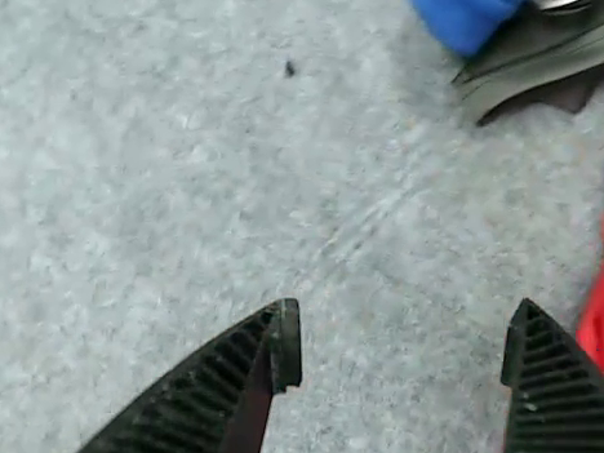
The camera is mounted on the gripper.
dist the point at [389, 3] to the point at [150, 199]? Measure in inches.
5.2 inches
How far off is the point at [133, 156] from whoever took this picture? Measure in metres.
0.251 metres
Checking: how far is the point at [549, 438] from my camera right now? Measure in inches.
3.4 inches
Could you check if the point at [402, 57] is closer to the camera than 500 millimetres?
Yes
